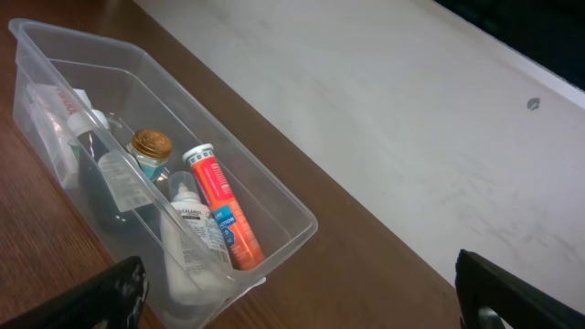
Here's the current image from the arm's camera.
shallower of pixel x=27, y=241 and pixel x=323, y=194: pixel x=27, y=241
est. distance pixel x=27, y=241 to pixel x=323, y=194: 44.3 centimeters
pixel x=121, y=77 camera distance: 37.1 centimeters
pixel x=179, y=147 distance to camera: 35.7 centimeters
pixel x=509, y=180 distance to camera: 52.0 centimeters
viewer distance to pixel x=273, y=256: 24.3 centimeters
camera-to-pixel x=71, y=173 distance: 26.7 centimeters
